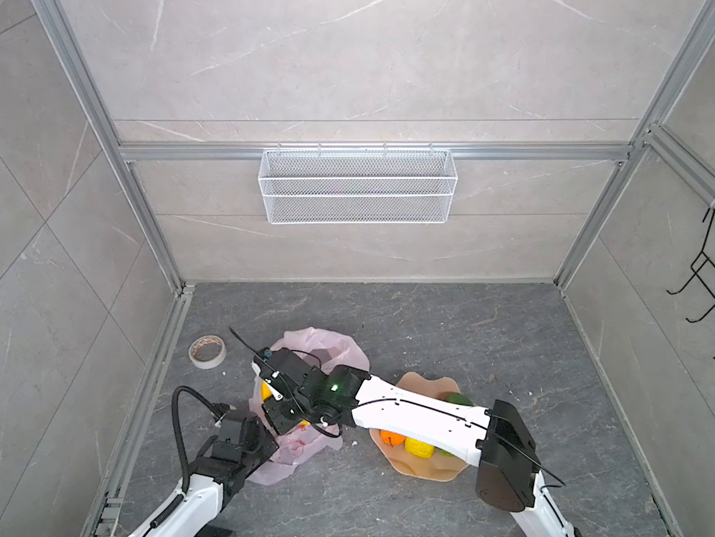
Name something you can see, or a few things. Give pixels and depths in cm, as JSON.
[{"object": "white wire mesh basket", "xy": [301, 192], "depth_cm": 89.8}, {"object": "masking tape roll", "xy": [199, 339], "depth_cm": 107.3}]
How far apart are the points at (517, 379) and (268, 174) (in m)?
0.786
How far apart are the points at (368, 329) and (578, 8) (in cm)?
80.1
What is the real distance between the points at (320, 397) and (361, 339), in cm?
52.5
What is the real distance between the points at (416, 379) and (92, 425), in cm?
73.0
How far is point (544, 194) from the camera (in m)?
1.033
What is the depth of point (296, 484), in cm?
85.8
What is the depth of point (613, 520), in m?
0.815
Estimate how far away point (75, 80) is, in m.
0.798
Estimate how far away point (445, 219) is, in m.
0.961
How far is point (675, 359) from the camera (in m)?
0.856
